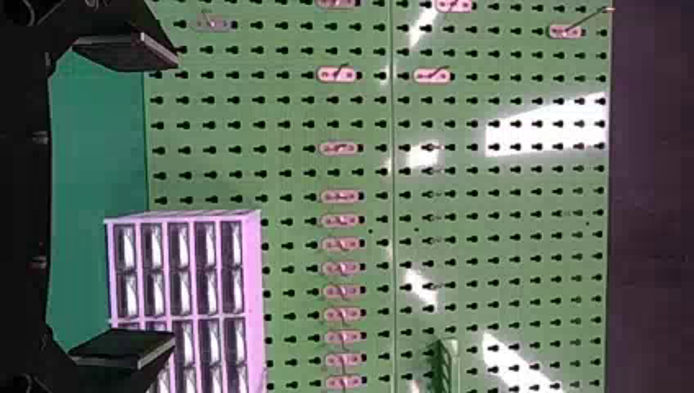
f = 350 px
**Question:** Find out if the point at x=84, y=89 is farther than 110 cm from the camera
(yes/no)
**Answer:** No.

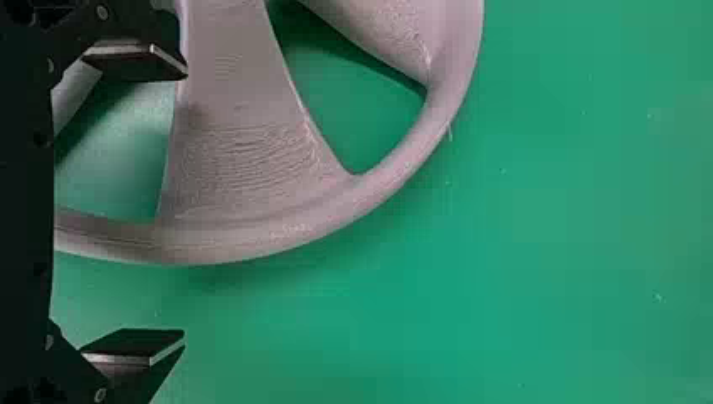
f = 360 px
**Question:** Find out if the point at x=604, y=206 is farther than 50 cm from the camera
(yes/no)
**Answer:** No.

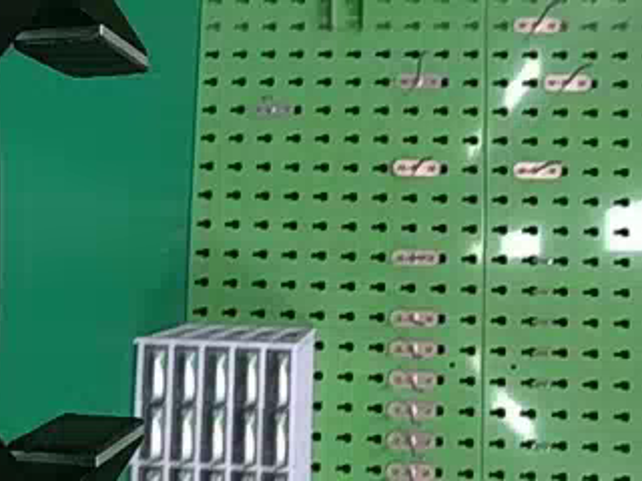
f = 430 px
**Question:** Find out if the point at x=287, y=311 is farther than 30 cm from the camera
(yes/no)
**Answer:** Yes.

